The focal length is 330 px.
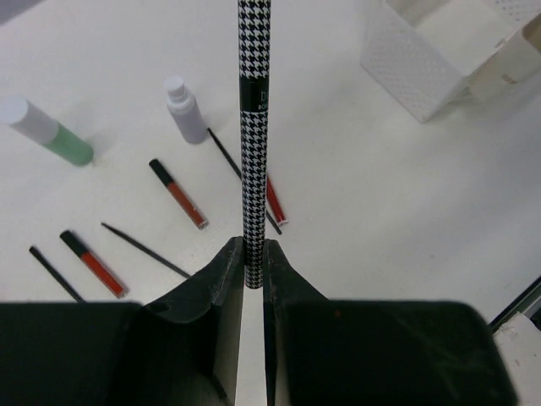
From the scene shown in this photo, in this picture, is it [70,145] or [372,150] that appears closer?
[70,145]

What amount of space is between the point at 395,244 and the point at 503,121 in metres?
0.221

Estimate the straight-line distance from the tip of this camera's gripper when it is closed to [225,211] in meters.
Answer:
0.249

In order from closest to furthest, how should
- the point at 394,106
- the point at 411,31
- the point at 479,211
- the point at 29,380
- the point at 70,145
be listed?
the point at 29,380
the point at 411,31
the point at 70,145
the point at 479,211
the point at 394,106

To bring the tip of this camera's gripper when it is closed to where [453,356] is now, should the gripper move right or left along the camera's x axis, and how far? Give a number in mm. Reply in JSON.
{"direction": "right", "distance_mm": 23}

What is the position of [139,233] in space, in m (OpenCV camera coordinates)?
(-0.151, 0.029, 0.389)

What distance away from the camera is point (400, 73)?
1.269ft

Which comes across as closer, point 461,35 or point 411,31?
point 411,31

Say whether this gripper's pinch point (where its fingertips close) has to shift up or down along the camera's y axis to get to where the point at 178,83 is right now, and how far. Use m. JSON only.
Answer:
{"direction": "up", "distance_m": 0.138}

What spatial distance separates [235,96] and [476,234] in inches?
13.41

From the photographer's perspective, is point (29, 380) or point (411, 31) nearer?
point (29, 380)

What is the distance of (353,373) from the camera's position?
3.0 cm

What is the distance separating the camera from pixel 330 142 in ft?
1.357

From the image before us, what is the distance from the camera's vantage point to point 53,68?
44.2cm

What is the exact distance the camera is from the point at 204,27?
455mm

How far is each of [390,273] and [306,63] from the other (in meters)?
0.290

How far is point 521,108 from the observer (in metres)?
0.422

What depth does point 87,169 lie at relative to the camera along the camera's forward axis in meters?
0.408

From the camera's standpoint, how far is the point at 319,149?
412mm

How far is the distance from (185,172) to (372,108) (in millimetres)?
251

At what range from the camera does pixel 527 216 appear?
391mm

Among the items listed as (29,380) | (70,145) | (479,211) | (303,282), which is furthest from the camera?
(479,211)

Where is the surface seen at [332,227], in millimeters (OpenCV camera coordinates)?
(77, 23, 389)

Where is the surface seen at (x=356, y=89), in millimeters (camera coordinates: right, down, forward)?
(117, -156, 431)

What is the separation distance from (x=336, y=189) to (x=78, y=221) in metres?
0.313

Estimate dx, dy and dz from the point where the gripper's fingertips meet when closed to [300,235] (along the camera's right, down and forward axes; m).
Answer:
(0.045, 0.014, 0.238)

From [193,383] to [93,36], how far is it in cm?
52.7
